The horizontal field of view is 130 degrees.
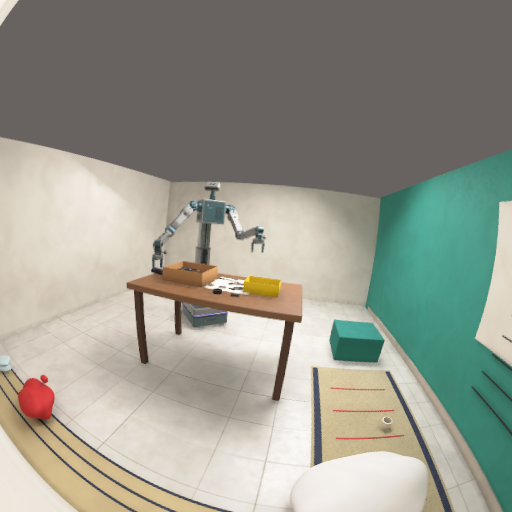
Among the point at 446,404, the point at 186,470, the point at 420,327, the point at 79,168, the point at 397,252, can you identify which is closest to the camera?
the point at 186,470

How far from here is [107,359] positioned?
1570 millimetres

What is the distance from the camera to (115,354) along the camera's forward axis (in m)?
1.677

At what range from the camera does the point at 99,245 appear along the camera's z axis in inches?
104.39

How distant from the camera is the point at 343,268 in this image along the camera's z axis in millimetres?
3845

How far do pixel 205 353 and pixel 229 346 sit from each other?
0.288m

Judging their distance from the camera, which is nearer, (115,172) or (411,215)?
(411,215)

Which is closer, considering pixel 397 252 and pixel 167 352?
pixel 167 352

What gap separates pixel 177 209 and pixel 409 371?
4609mm

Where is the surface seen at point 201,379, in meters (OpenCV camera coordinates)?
(-0.443, 1.004, 1.616)

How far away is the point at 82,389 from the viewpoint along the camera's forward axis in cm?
112.0

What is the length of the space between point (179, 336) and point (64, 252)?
1.761 metres

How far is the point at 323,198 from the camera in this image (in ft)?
12.372

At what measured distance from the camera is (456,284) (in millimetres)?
1338

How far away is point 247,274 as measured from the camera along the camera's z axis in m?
4.200

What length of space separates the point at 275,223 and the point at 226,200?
1.014 metres

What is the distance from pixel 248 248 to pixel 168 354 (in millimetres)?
2584

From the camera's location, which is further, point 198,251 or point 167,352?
point 198,251

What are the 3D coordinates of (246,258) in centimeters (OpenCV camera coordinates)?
(-17.5, 4.6, 416.7)

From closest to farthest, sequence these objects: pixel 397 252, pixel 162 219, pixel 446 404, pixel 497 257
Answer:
pixel 497 257 < pixel 446 404 < pixel 397 252 < pixel 162 219

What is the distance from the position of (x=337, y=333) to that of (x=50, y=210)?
343.0 centimetres

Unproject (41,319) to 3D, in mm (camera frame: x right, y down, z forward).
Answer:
(-2480, 734, 1702)

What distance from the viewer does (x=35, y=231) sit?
1.601 m
